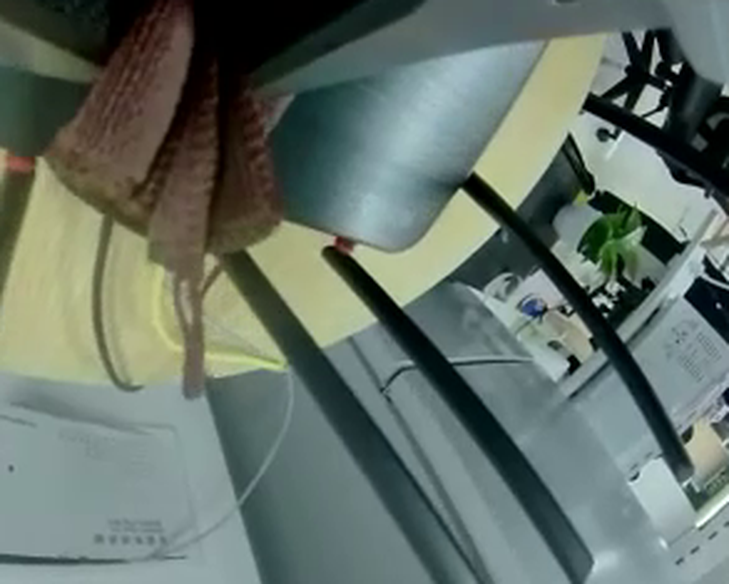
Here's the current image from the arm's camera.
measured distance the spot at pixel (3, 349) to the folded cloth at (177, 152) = 0.213 m
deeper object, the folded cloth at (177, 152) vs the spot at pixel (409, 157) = The spot at pixel (409, 157)
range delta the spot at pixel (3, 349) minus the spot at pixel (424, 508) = 0.052 m
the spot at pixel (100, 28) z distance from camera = 0.059 m
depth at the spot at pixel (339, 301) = 0.310 m
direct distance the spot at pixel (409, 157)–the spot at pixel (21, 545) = 0.485 m
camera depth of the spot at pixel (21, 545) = 0.231 m
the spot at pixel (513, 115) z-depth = 0.276 m
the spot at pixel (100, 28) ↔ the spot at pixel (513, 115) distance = 0.281 m
